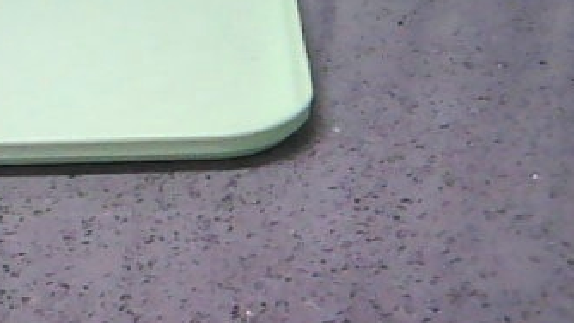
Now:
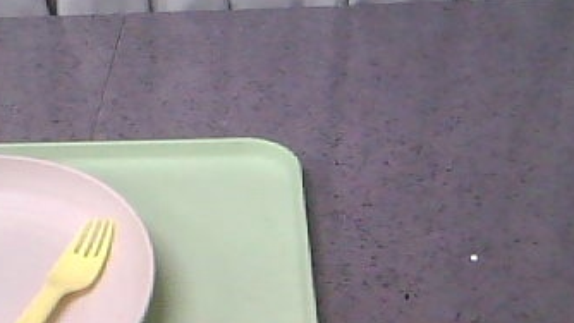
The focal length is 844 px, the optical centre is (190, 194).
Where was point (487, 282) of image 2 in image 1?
[488, 11]
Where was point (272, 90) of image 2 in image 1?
out of view
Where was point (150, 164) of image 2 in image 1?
out of view
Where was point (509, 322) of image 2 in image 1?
[513, 33]
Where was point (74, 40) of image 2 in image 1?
out of view
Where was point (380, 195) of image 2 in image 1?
out of view
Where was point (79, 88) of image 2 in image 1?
out of view
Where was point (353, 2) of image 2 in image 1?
out of view
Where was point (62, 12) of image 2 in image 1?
out of view
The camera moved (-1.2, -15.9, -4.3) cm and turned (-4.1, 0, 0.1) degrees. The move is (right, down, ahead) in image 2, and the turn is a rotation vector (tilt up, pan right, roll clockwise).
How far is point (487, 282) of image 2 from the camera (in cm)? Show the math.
Match in image 1: (488, 11)
Lens distortion: small
With the camera's turn undone = (488, 11) rotated by (4.1, 0, -0.1) degrees = (493, -54)
Shift in y = -54 - 282 = -336 px
Pixels from centre = -54 - 194 = -248 px
Depth = (focal length * move down - pixels from centre * move ahead) / shift = (844 * (-15.9) - (-248) * (-4.3)) / (-336) = (-13419.6 - 1066.4) / (-336) = -14486 / (-336) = 43.1 cm
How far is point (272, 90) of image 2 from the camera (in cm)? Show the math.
Match in image 1: out of view, so can't triangulate
Depth by eye ~ 61.0 cm
